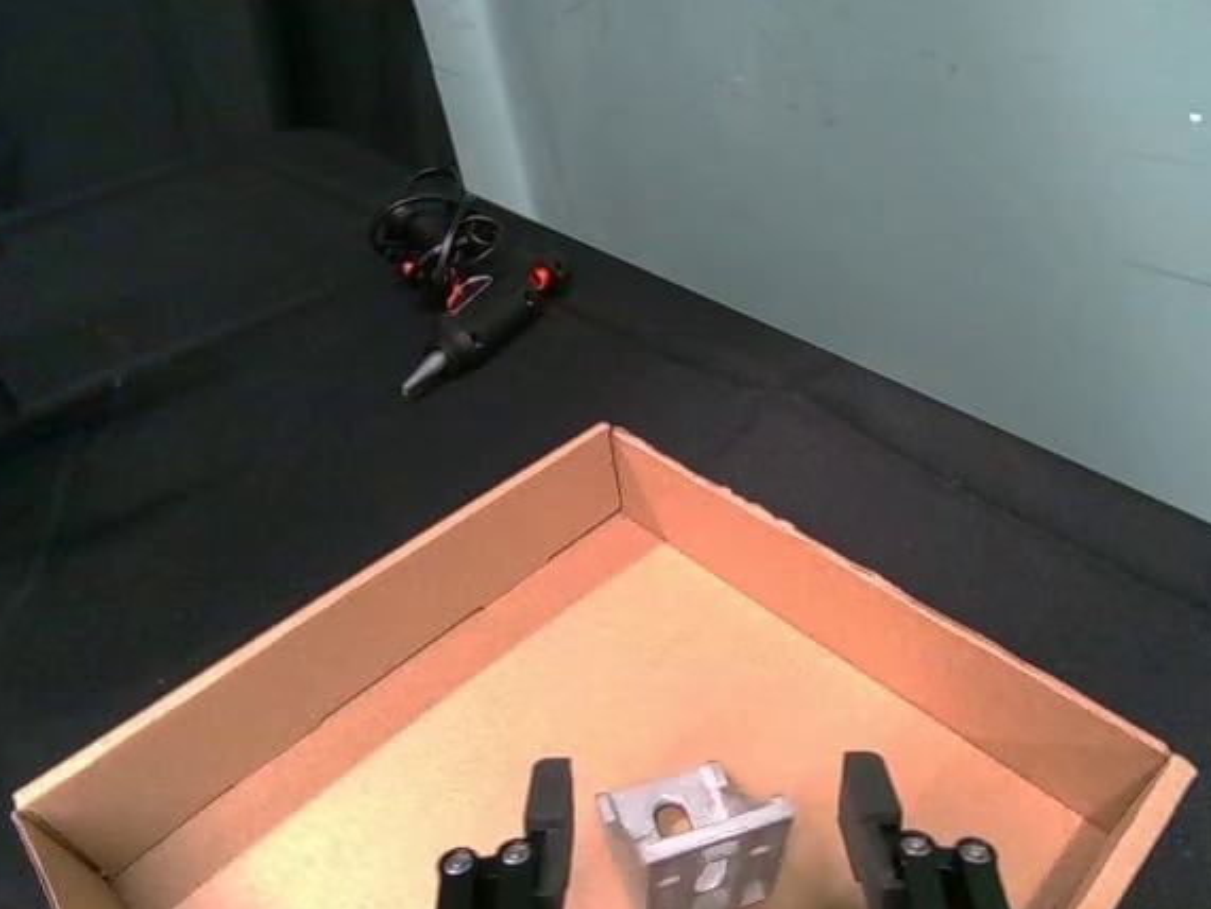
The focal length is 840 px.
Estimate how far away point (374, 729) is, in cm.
25.6
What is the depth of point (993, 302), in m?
0.62
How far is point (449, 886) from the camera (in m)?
0.13
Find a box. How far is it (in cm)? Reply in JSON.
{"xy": [610, 612], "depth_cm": 28.5}
